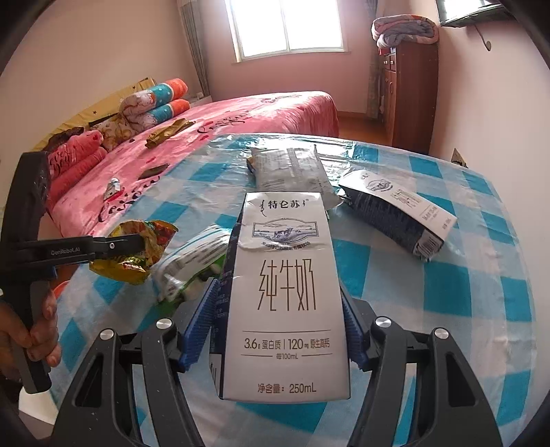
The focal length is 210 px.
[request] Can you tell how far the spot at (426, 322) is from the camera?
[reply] 0.127 metres
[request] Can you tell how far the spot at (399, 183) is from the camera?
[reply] 0.253 metres
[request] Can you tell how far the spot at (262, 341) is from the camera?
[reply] 0.082 metres
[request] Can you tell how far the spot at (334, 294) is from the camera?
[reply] 0.095 metres
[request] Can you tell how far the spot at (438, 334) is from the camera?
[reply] 0.059 metres
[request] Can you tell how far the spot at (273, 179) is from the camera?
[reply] 0.238 metres
